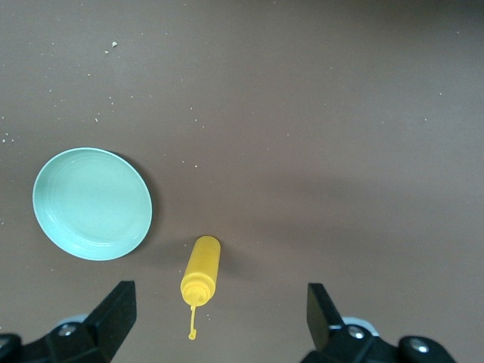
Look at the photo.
**Question:** The mint-green plate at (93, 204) — depth, in mm? Return JSON.
**Answer:** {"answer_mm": 508}

**Question:** How much does the wrist need to advance for the fingertips to be even with the mustard bottle, in mm? Return JSON.
**Answer:** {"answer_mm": 238}

**Question:** How should I move, left or right, to get my gripper in line with the mint-green plate? Return JSON.
**Answer:** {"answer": "left"}

**Question:** For alignment with the mustard bottle, would you move the gripper left or right? Return JSON.
**Answer:** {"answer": "left"}

